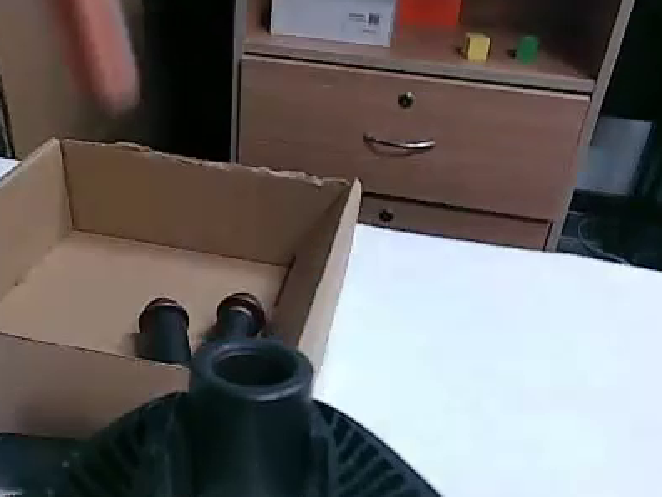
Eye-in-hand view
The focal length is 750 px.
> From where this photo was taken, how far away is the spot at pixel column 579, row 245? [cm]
Approx. 229.9 centimeters.
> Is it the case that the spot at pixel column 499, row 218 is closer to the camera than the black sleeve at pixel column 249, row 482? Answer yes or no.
No.
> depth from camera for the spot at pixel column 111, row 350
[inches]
Approx. 12.7 inches.
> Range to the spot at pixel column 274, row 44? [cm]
Approx. 129.7 centimeters.
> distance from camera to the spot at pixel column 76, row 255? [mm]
Approx. 389 millimeters.
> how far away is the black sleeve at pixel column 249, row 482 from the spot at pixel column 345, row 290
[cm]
Approx. 27.1 centimeters.
